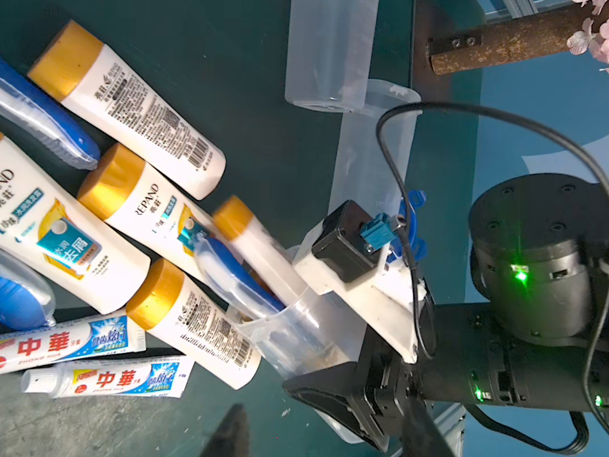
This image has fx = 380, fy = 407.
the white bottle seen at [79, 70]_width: 3.5 centimeters
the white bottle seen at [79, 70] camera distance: 20.5 centimeters
